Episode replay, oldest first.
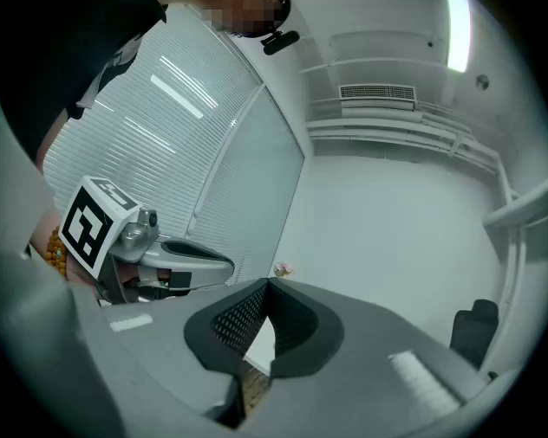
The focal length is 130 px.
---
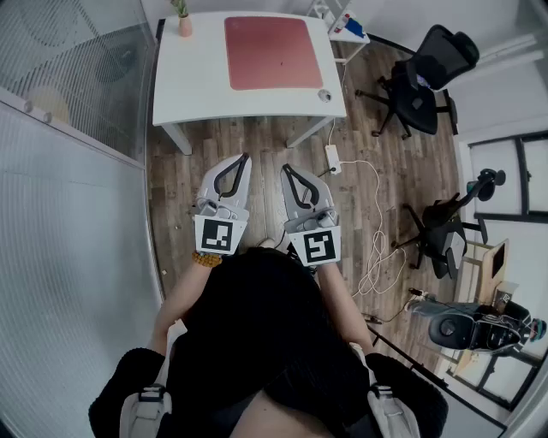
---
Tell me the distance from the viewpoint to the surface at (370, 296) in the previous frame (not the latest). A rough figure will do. 1.1 metres
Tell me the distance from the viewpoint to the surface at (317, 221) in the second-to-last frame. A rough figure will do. 1.6 metres
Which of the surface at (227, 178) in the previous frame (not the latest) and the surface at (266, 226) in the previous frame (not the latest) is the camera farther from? the surface at (266, 226) in the previous frame (not the latest)
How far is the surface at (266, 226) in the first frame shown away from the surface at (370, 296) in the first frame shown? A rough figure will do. 1.4 metres
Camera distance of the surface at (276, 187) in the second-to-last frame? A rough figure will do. 1.3 metres
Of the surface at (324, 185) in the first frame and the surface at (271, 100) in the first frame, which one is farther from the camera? the surface at (324, 185) in the first frame
